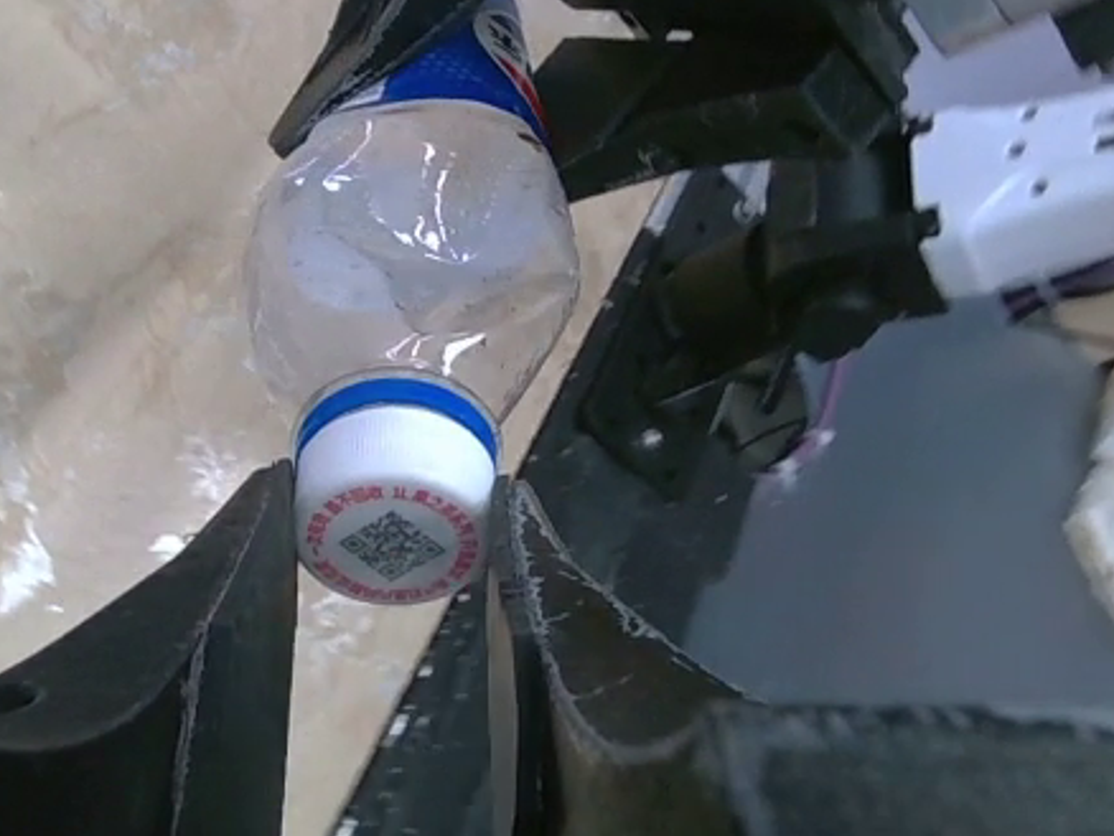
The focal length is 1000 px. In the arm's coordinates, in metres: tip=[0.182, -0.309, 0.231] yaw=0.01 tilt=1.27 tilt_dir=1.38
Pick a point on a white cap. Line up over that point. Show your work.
White cap: at (392, 451)
Where the gripper would land: (391, 489)
Gap right in the picture ≈ -0.009 m
Gap up in the picture ≈ 0.001 m
Picture right, in the arm's axes = (cos(yaw), sin(yaw)) = (cos(0.01), sin(0.01)) = (1.000, 0.010)
Picture up, in the arm's axes = (-sin(yaw), cos(yaw)) = (-0.010, 1.000)
Move = gap right × picture right + gap up × picture up = -0.009 × (1.000, 0.010) + 0.001 × (-0.010, 1.000) = (-0.009, 0.001) m
New position = tip + move = (0.182, -0.309) + (-0.009, 0.001) = (0.173, -0.308) m
Length of the move = √((-0.009)² + 0.001²) = 0.009 m
Lined up already (within 0.02 m)? 0.009 < 0.02, so yes
